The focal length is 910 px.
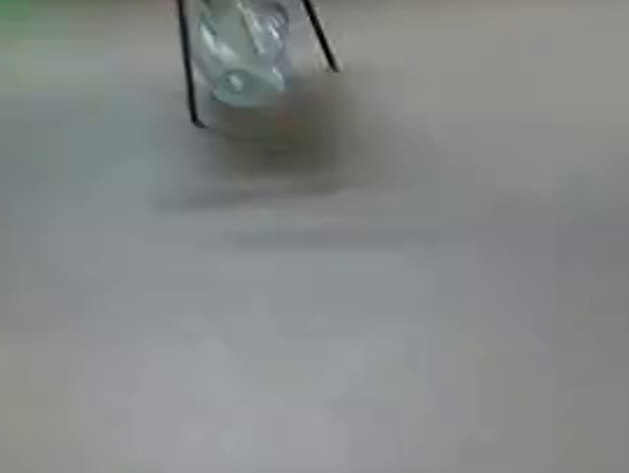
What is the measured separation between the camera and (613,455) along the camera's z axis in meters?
0.430

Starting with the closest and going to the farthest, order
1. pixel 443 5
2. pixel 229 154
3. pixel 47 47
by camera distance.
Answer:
1. pixel 229 154
2. pixel 443 5
3. pixel 47 47

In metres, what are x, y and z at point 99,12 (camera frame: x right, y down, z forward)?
(-0.181, -0.186, 0.805)

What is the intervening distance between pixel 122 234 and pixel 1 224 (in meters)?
0.090

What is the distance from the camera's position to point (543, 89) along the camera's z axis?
63.9cm

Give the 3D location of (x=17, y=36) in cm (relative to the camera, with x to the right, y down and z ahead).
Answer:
(-24.8, -16.5, 79.8)

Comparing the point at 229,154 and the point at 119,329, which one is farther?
the point at 229,154

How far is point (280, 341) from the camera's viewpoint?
517 mm

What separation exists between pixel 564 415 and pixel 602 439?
0.075 ft

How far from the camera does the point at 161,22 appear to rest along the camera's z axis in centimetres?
77.8

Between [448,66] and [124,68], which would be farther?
[124,68]

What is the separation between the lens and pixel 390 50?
2.293 ft

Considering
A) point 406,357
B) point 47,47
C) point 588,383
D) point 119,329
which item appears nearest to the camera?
point 588,383

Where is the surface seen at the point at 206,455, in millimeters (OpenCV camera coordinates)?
(-57, 116, 470)

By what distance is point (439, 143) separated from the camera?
615 mm

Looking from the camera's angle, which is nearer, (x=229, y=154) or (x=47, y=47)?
(x=229, y=154)

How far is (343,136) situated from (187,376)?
0.215 metres

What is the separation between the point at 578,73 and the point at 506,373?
10.49 inches

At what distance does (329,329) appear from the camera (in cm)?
51.7

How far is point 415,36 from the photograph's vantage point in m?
0.708

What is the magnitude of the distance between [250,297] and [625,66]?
0.316m

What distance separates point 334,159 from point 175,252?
12.5 cm

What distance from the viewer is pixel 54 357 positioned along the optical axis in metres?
0.537
